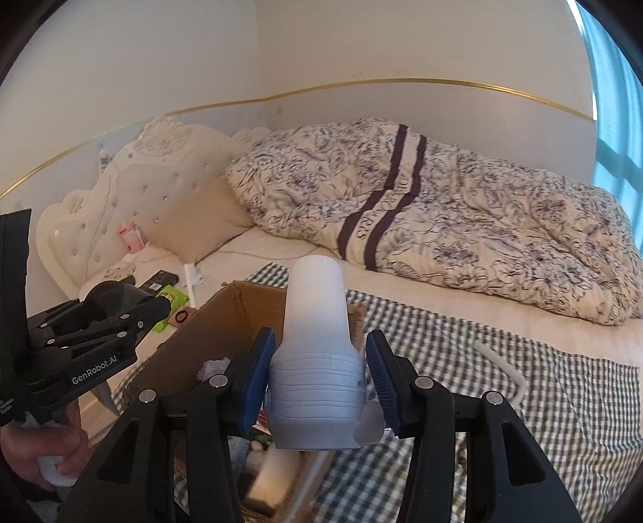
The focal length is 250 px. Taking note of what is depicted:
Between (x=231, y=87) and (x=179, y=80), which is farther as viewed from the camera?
(x=231, y=87)

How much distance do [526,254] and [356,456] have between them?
22.84 inches

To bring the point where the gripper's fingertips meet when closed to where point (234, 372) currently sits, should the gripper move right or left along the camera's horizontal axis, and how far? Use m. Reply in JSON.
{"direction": "left", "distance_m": 0.033}

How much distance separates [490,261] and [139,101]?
161.8 centimetres

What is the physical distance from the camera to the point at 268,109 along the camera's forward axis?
1471 millimetres

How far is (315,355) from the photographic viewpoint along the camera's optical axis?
0.10m

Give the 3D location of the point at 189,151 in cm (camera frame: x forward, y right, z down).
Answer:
(106.8, -69.1, -62.6)

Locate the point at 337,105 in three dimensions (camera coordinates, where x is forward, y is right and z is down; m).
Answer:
(1.216, 0.095, -0.962)

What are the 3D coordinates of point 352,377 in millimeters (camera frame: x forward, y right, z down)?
(95, 13, 44)

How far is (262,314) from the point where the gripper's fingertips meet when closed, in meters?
0.28

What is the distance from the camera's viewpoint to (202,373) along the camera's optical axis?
30.8cm

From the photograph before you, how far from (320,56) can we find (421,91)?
25.98 inches

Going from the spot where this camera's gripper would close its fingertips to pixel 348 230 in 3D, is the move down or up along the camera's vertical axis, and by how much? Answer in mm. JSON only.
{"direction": "up", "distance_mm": 146}

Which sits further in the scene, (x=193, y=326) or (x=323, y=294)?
(x=193, y=326)

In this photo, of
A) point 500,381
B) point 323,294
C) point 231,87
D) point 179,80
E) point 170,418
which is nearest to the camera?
point 170,418

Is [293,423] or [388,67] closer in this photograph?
[293,423]

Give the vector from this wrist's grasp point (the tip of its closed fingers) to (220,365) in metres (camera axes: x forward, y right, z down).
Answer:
(0.199, -0.151, 0.105)

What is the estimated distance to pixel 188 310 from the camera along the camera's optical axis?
1.807 ft

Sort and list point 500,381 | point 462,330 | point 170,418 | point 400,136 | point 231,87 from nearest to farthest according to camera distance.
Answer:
point 170,418 < point 500,381 < point 462,330 < point 400,136 < point 231,87

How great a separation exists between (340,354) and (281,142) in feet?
3.32

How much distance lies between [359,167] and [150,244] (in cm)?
92.7

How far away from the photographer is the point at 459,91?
2.702ft

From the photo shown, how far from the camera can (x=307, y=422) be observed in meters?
0.08

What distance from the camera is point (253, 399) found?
0.250 feet

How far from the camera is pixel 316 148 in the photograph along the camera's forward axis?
879 millimetres

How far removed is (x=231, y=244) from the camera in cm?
84.4

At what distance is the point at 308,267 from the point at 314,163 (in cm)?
83.4
